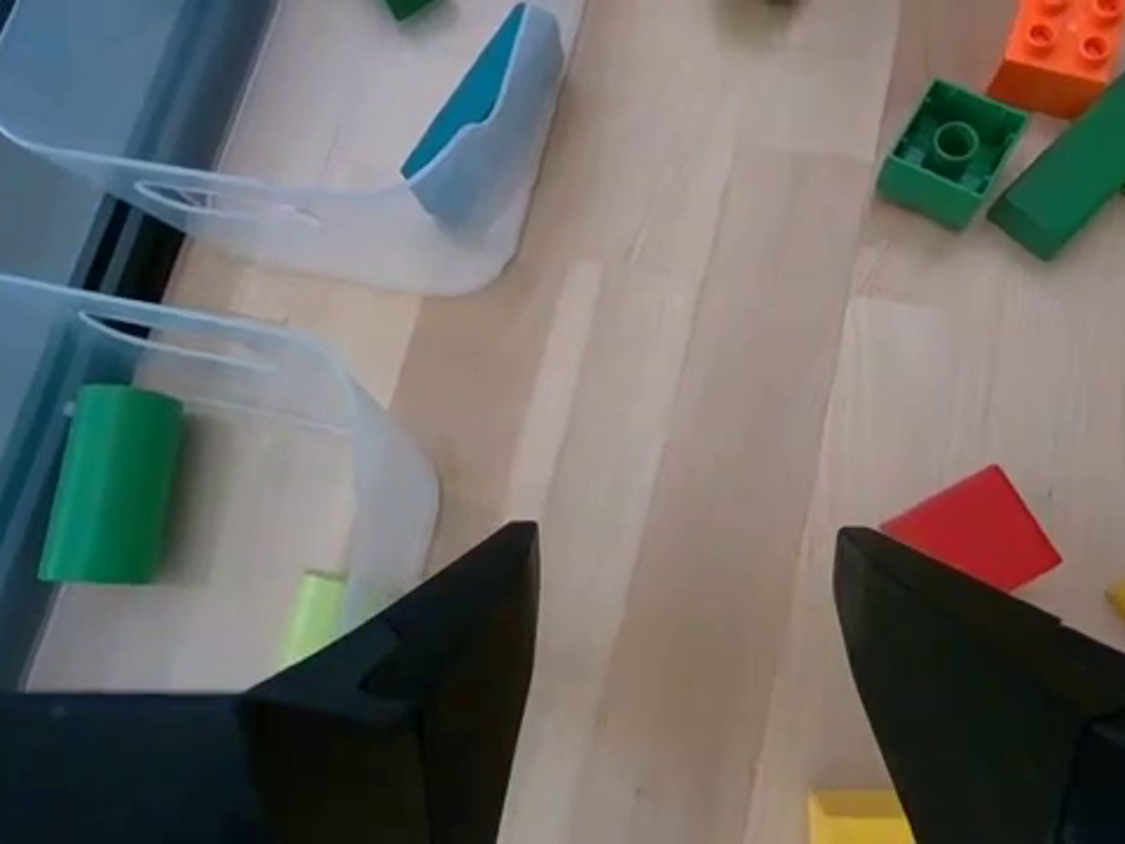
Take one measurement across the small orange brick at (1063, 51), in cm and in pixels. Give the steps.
Real span ≈ 3.1 cm
Edges: (1011, 37), (1113, 65)
Apparent span = sqrt((1113 - 1011)^2 + (65 - 37)^2) = 106 px
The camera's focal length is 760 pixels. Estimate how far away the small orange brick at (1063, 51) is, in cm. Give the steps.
Distance = focal length * real span / apparent span = 760 * 3.1 / 106 = 22.2 cm
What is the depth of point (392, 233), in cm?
23.4
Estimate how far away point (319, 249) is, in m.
0.26
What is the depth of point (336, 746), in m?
0.05
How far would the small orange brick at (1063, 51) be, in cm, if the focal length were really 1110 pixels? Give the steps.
Distance = focal length * real span / apparent span = 1110 * 3.1 / 106 = 32.5 cm
